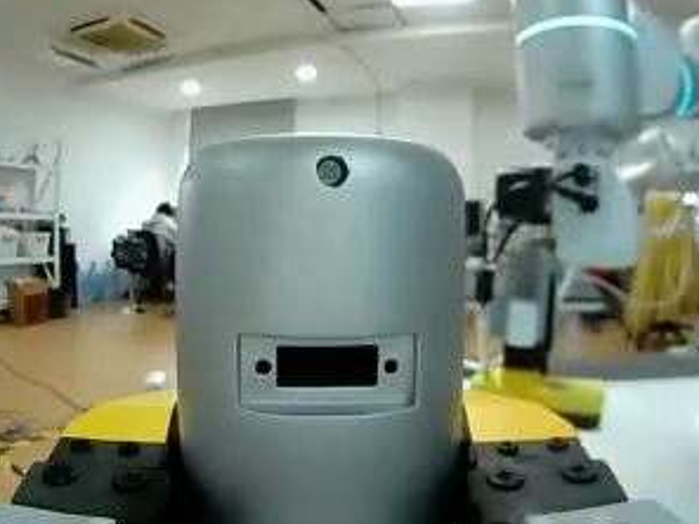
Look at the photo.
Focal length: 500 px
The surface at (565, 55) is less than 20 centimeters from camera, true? no
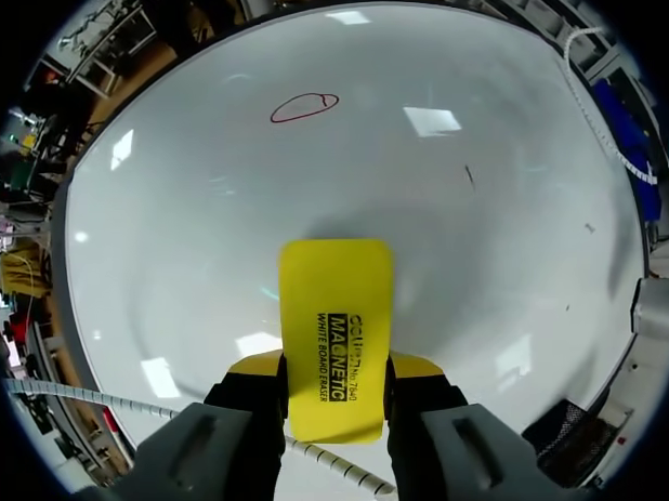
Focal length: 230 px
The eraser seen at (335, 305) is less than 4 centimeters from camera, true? no
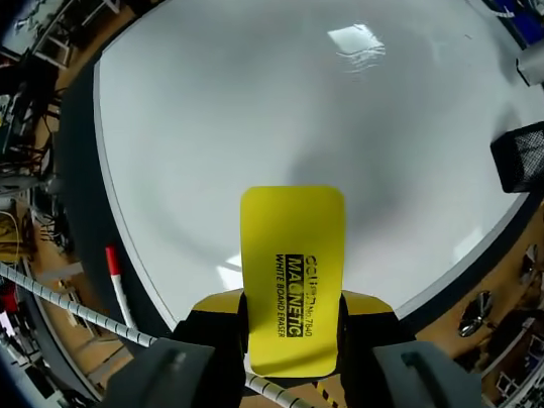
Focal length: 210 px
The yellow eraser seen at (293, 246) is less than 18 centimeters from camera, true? yes
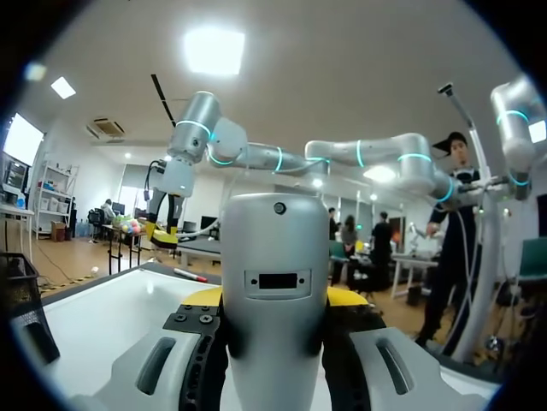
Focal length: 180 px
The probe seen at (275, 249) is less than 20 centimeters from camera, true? yes
